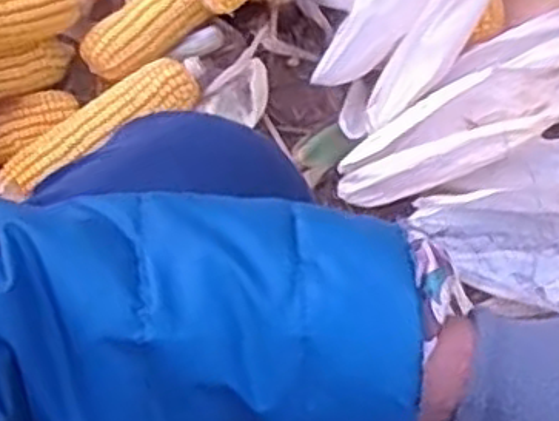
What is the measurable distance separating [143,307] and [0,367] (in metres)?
0.05

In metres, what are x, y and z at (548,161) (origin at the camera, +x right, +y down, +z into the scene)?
(0.224, -0.041, 0.720)

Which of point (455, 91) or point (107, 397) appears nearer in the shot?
point (107, 397)

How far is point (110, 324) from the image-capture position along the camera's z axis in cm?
29.6

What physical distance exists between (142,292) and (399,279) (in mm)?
91

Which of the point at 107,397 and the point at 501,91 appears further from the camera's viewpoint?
the point at 501,91

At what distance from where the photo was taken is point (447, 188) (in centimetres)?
74.4

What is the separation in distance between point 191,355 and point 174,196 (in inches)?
2.76

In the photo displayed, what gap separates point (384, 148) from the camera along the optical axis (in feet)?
2.47

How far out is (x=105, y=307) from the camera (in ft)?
0.98

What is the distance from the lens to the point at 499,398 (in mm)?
310

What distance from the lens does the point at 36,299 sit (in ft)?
0.96

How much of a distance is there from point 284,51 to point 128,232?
554mm

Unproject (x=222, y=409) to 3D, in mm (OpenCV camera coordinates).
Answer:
(-20, 70, 306)

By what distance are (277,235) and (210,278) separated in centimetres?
3.3

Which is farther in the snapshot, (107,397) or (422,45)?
(422,45)

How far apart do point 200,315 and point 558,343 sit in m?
0.13

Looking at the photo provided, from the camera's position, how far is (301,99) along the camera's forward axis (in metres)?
0.84

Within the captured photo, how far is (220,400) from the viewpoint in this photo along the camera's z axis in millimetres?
304

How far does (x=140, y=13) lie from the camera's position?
828 millimetres

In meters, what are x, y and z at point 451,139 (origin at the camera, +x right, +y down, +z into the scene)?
(0.142, -0.058, 0.718)
